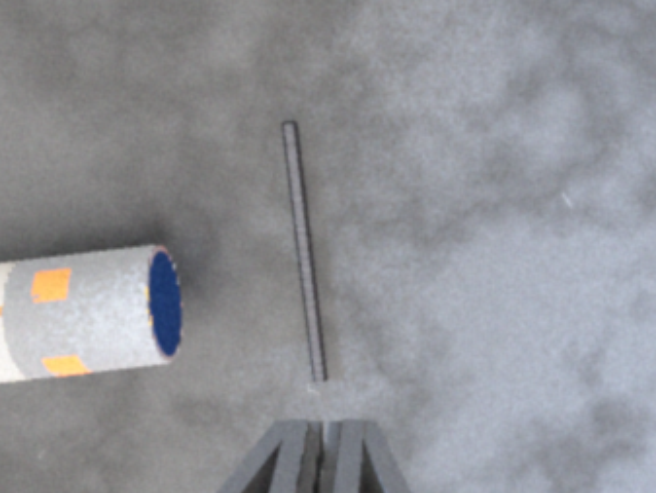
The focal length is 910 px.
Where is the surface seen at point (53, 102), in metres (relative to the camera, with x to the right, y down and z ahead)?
(-0.059, -0.031, 0.202)

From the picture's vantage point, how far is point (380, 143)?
0.661 ft

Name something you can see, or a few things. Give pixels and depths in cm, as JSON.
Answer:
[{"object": "battery", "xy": [47, 316], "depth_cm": 19.5}]

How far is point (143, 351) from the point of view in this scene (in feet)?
0.645

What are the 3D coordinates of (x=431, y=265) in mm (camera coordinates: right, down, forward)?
(24, 5, 212)

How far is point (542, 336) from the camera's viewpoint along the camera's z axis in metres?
0.218

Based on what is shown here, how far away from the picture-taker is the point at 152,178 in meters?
0.208

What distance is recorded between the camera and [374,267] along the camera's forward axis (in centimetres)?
21.3

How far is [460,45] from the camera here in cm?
19.2

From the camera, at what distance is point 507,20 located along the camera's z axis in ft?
0.620

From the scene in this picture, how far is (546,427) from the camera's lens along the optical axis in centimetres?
22.8
